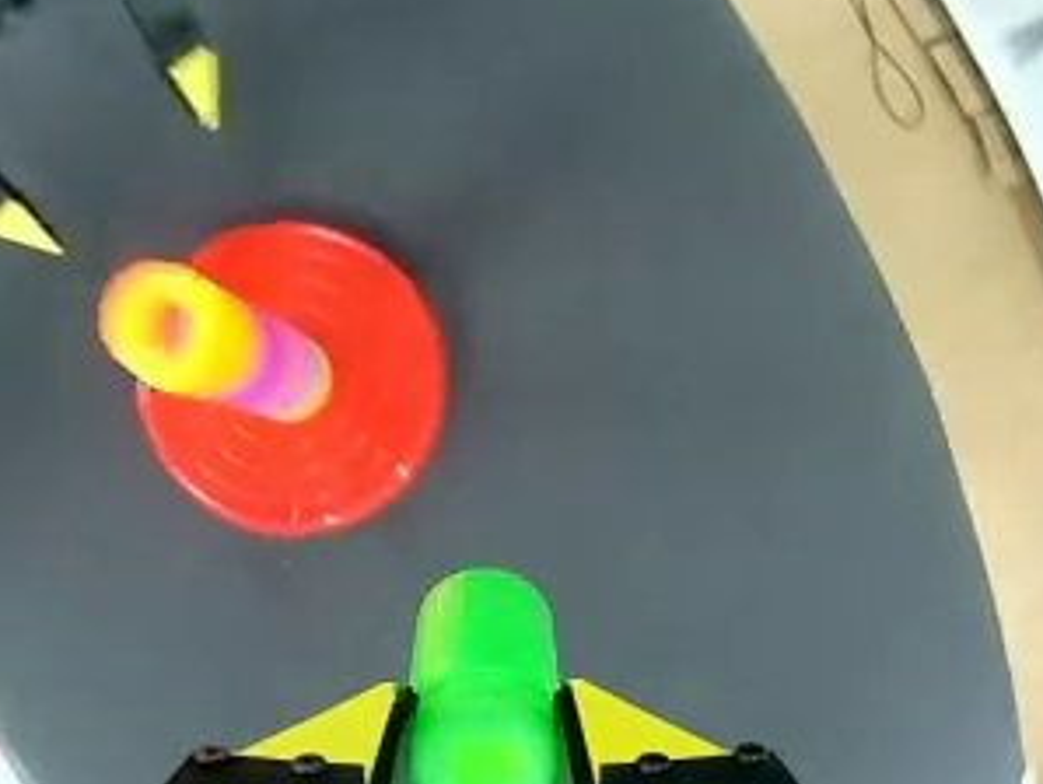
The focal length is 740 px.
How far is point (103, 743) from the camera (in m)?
0.392
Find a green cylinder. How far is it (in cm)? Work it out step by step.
Location: (481, 666)
Endpoints: (418, 697), (555, 692)
Size in pixels = √((555 − 418)² + (697 − 692)²) = 137 px
Physical size ≈ 2.1 cm
Distance = focal length × physical size / size in pixels = 740 × 2.1 / 137 = 11.3 cm
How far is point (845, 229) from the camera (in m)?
0.455
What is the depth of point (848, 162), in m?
1.214
